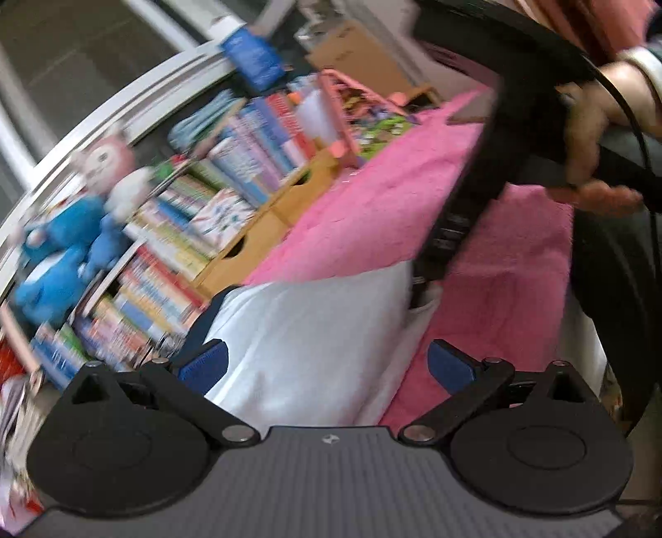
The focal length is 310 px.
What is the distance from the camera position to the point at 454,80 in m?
0.592

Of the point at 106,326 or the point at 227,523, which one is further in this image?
the point at 106,326

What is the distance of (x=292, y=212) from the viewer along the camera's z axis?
27.82 inches

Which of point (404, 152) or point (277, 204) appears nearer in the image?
point (404, 152)

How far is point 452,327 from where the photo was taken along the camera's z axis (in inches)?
7.42

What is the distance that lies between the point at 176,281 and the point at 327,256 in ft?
1.138

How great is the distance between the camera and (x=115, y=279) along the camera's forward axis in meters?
0.532

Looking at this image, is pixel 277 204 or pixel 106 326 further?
pixel 277 204

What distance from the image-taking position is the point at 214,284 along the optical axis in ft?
1.992

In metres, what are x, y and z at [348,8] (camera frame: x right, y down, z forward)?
(0.046, -0.653, 0.566)

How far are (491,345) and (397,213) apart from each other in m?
0.249

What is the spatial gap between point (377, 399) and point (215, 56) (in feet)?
3.471

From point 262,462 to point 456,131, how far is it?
517mm

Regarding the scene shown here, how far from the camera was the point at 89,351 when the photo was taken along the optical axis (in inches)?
18.36

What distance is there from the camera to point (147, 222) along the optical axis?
23.65 inches

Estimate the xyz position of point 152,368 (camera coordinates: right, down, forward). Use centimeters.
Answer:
(-5.6, 3.1, 8.3)

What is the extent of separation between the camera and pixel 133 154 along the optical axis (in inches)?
23.91

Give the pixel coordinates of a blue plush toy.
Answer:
(62, 265)
